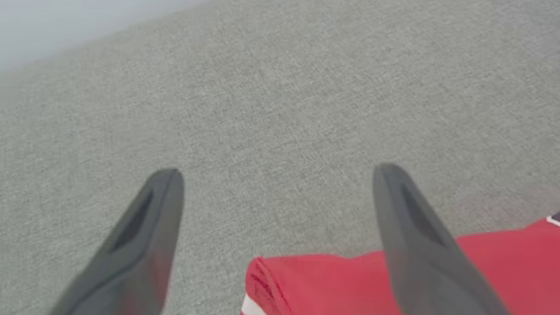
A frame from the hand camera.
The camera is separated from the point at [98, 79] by 36.3 cm.
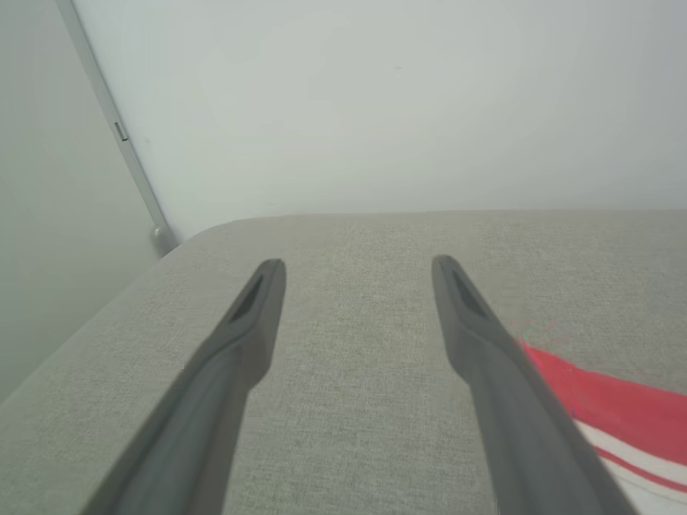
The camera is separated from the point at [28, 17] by 56.9 cm.
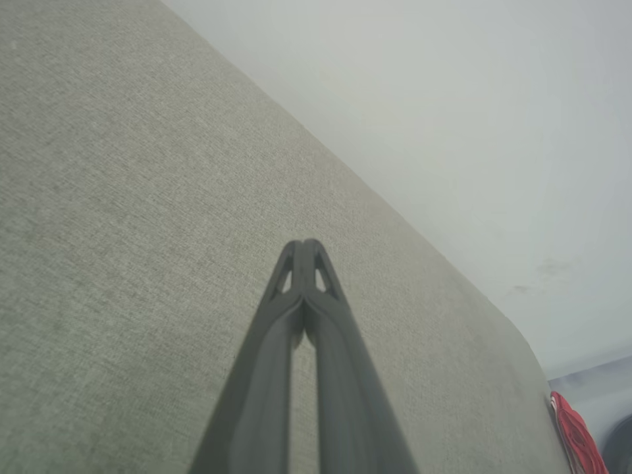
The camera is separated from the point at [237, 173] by 26.7 cm.
